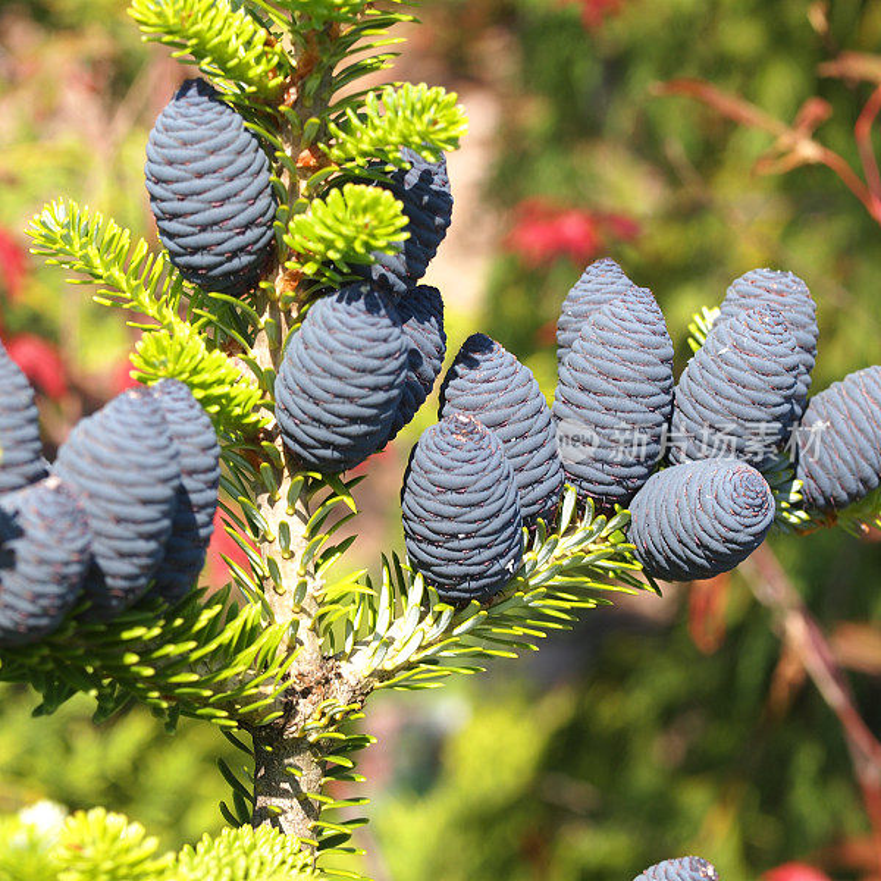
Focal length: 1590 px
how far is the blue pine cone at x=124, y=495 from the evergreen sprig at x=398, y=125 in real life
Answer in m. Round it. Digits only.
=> 0.13
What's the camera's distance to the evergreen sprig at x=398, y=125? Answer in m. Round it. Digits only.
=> 0.44
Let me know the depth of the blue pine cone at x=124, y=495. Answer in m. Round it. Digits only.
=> 0.41
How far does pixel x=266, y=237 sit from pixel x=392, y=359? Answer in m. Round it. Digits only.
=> 0.06
